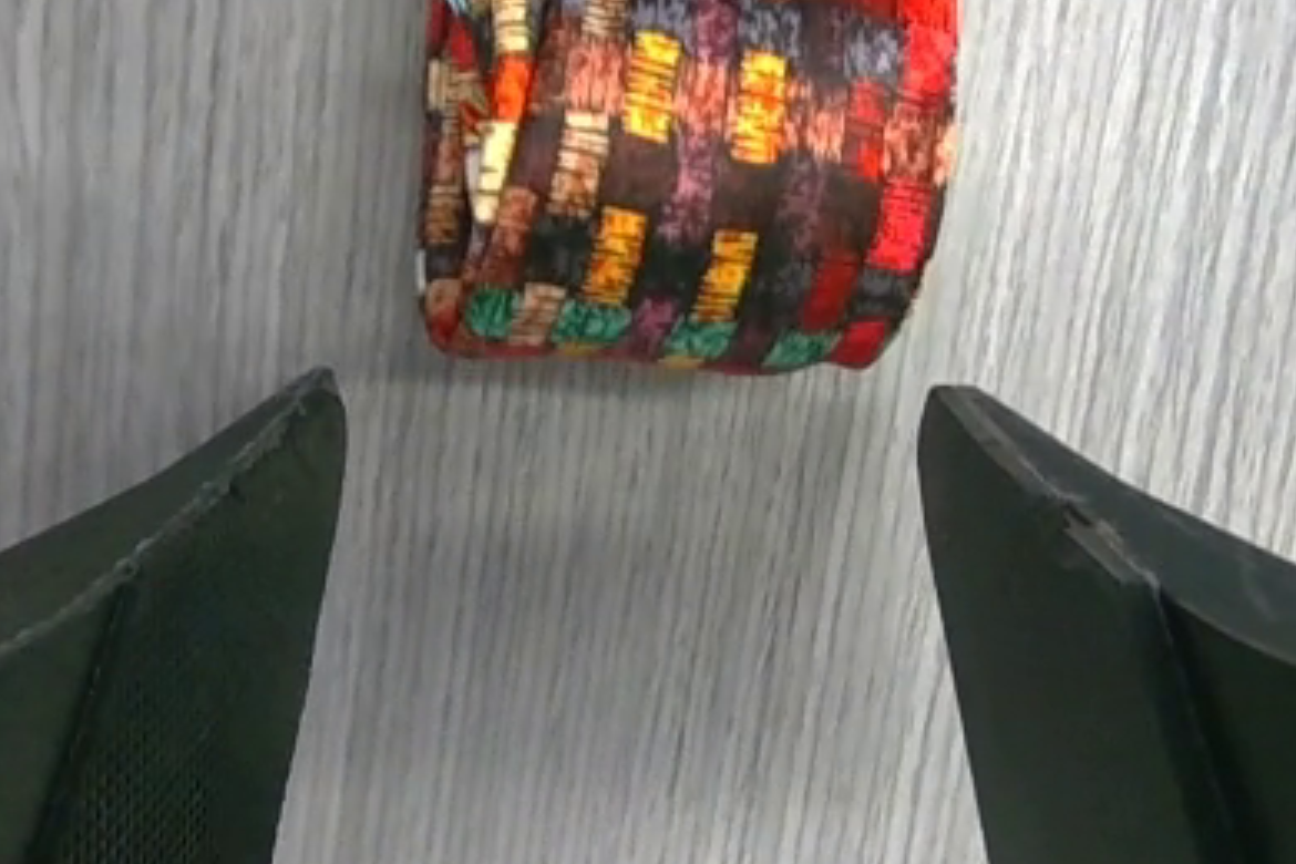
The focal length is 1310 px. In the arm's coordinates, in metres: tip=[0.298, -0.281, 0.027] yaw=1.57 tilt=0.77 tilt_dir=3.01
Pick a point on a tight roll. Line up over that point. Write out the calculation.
Tight roll: pixel (689, 127)
Where the gripper would land: (633, 385)
Gap right in the picture ~ 0.002 m
Gap up in the picture ~ 0.032 m
Picture right, in the arm's axes = (cos(yaw), sin(yaw)) = (cos(1.57), sin(1.57)) = (0.001, 1.000)
Picture up, in the arm's axes = (-sin(yaw), cos(yaw)) = (-1.000, 0.001)
Move = gap right * picture right + gap up * picture up = 0.002 * (0.001, 1.000) + 0.032 * (-1.000, 0.001) = (-0.032, 0.002) m
Goal = tip + move = (0.298, -0.281) + (-0.032, 0.002) = (0.266, -0.279) m
Distance to move = sqrt((-0.032)**2 + 0.002**2) = 0.032 m
Lined up before the move (within 0.02 m)? 0.032 >= 0.02, so no
